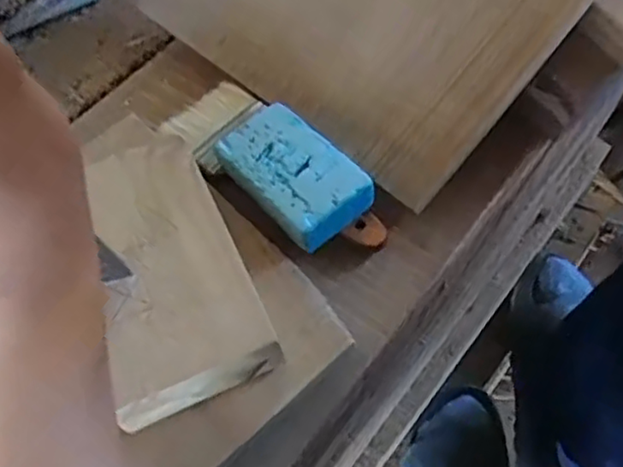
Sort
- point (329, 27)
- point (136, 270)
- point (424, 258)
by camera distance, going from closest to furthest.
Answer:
1. point (136, 270)
2. point (424, 258)
3. point (329, 27)

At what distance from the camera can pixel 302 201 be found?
16.22 inches

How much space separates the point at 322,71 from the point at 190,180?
5.37 inches

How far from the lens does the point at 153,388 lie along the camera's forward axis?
1.120ft

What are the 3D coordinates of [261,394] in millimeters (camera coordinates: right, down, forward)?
(-28, 92, 371)

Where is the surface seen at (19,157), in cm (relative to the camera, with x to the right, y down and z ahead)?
(-8.2, -2.1, 18.4)

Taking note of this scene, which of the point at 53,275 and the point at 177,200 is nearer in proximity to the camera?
the point at 53,275

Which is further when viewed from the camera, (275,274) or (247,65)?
(247,65)

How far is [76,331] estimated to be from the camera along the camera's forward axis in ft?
0.653

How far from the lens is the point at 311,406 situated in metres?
0.382

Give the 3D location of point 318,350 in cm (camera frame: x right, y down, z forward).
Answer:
(0.4, 6.8, 38.0)

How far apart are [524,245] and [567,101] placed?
272 mm

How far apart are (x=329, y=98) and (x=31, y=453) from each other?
0.339 metres

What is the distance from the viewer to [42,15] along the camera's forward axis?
57.0cm

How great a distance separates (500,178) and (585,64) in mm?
99

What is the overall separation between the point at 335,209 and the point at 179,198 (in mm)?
97

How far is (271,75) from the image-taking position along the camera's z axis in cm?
49.9

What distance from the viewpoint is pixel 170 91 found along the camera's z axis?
53.3 cm

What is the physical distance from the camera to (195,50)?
54.4 cm

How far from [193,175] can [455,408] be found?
16.41 inches

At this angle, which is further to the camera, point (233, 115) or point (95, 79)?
point (95, 79)

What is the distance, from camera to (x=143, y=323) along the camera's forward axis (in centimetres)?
35.8

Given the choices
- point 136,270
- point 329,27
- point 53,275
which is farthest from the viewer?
point 329,27
